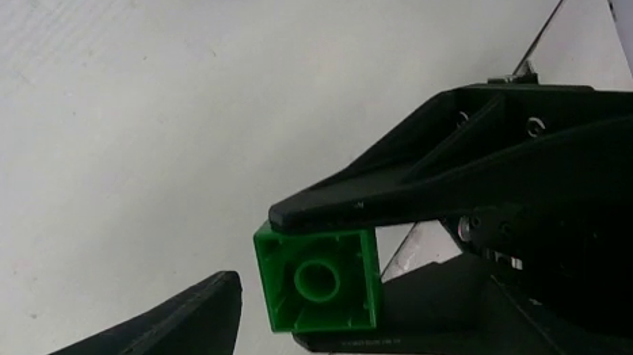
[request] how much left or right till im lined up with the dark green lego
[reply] left by 1.1 centimetres
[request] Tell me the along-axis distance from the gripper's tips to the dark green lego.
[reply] 0.5 centimetres
